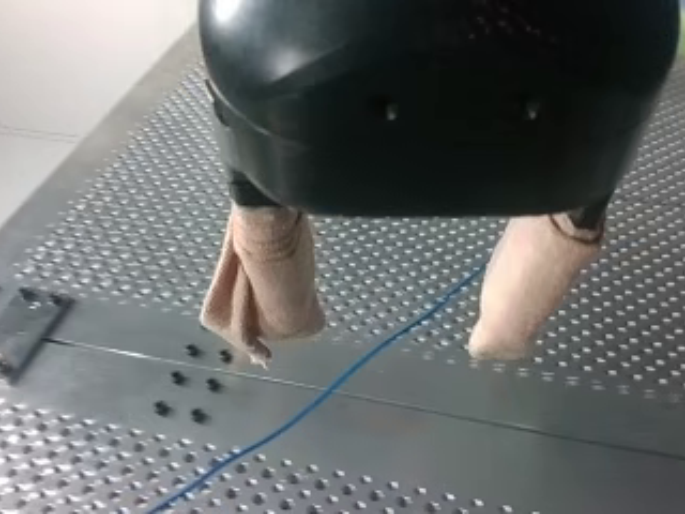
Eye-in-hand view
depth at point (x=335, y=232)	0.672 meters.
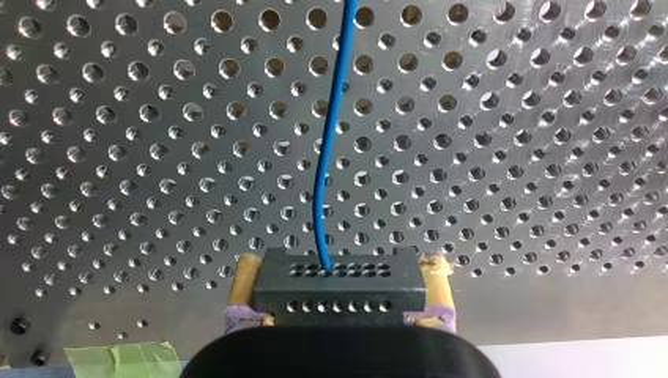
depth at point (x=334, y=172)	0.244 meters.
